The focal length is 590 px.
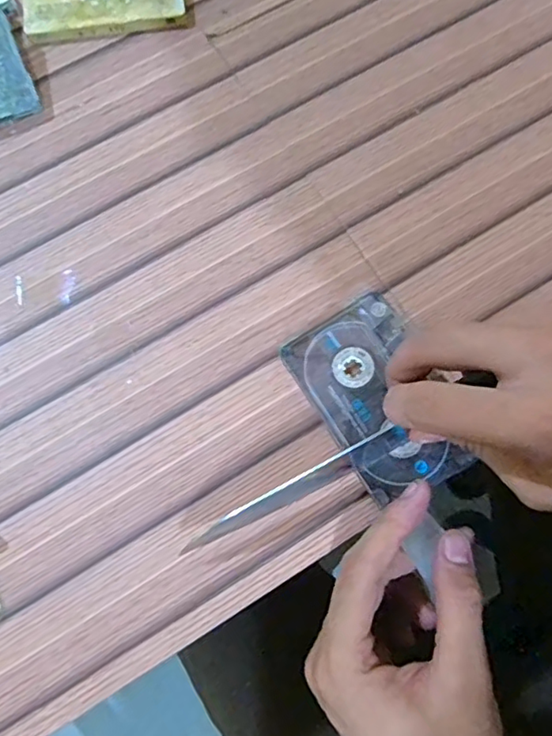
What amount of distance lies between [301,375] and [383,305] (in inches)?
2.25

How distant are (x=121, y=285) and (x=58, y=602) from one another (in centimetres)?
16.6

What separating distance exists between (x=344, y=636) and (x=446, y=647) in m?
0.044

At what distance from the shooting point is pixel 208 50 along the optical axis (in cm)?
36.6

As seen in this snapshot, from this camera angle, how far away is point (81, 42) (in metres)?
0.373

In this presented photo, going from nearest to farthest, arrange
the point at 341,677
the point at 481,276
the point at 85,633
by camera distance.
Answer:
the point at 341,677
the point at 85,633
the point at 481,276

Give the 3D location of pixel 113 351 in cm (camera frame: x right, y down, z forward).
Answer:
(-8.8, -0.9, 32.1)

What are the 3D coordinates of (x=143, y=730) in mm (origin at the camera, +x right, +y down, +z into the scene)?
(-211, 577, 952)

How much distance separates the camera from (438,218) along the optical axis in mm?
332

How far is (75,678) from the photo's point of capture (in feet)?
0.908

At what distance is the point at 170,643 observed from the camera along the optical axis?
27.9 centimetres

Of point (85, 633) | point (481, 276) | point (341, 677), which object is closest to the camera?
point (341, 677)

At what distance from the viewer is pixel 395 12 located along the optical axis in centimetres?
37.0

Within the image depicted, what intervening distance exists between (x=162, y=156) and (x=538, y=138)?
0.224 m

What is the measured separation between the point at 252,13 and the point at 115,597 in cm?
35.5

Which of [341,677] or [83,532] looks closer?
[341,677]

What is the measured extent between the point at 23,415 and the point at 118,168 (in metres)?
0.152

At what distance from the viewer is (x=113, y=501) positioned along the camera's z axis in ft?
0.978

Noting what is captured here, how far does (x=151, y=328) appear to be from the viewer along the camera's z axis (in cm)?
32.3

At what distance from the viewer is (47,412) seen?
31.3cm

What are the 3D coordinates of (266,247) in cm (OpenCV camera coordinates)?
(-0.5, -6.8, 33.1)

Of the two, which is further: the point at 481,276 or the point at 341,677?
the point at 481,276

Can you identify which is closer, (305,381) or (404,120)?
(305,381)
